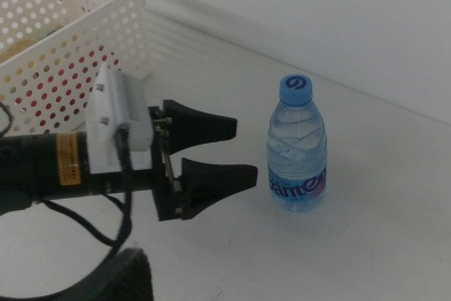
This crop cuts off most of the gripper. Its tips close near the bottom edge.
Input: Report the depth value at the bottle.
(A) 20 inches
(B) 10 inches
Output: A
